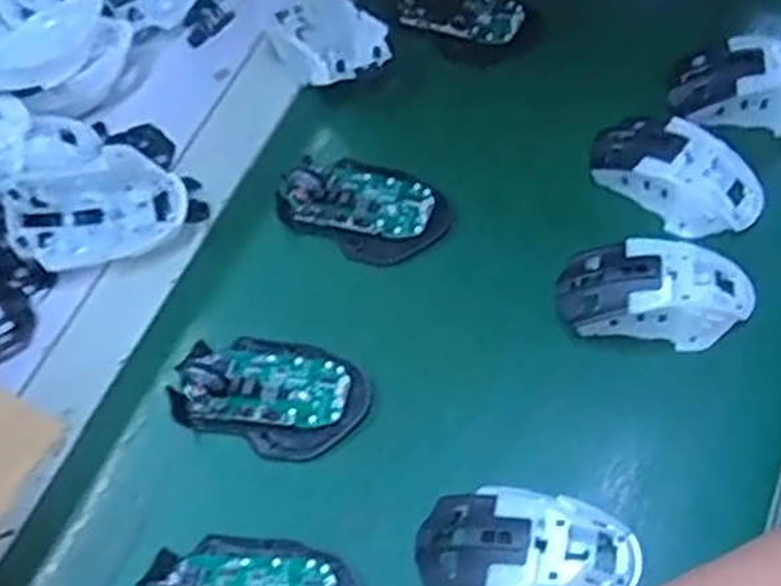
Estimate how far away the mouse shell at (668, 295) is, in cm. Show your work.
Edge pixels: (558, 277), (754, 308)
Actual span ≈ 12.2 cm
Apparent span = √((754 - 558)² + (308 - 277)²) = 198 px
Focal length ≈ 860 px
Distance = focal length · actual span / apparent span = 860 · 12.2 / 198 = 53.0 cm
